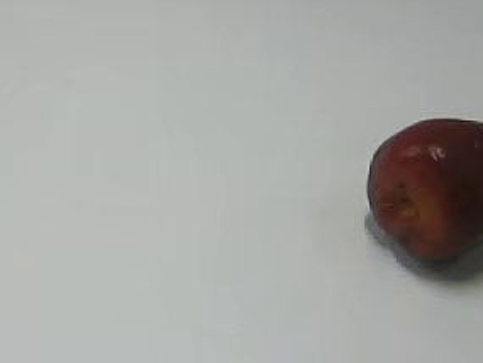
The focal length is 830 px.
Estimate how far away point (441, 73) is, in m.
0.58
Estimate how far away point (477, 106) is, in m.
0.56
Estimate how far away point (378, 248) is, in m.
0.47
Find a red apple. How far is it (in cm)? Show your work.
Position in the image: (441, 187)
Opposite edges: (444, 119), (444, 268)
Apparent span = 268 − 119 = 149 px
Physical span ≈ 8.3 cm
Depth = focal length × physical span ÷ apparent span = 830 × 8.3 ÷ 149 = 46.2 cm
